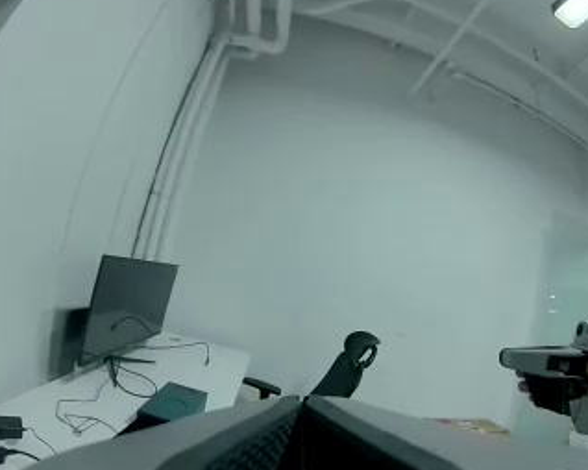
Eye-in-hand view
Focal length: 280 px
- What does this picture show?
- It shows the corner of a pale-walled room with a monitor and cables on a desk, an office chair, and pipes overhead.
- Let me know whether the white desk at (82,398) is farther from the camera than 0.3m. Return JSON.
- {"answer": true}
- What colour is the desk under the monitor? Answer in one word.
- White
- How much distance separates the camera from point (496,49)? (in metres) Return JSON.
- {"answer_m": 1.89}
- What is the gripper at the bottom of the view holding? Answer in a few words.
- Nothing that can be seen
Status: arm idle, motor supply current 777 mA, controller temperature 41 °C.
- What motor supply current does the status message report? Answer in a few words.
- 777 mA
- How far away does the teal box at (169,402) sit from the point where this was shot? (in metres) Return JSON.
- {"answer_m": 0.73}
